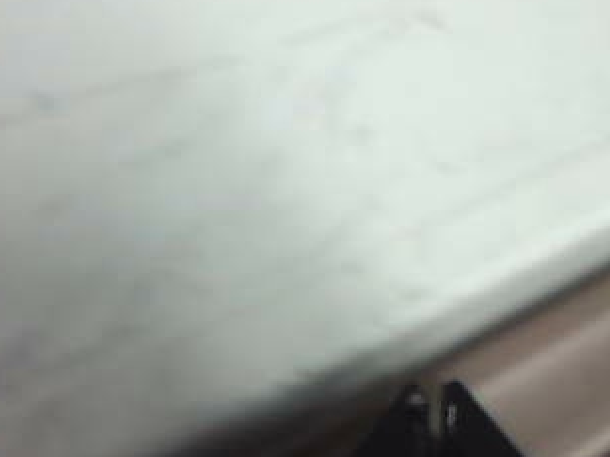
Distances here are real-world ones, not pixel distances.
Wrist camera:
The point at (467, 24) and the point at (425, 186) are 0.04 meters apart.
The point at (206, 166) has a depth from the camera of 0.14 meters.
From the viewpoint of this photo, the point at (106, 314) is 0.12 meters away.
The distance from the point at (206, 166) to the point at (42, 298) is 0.03 meters.
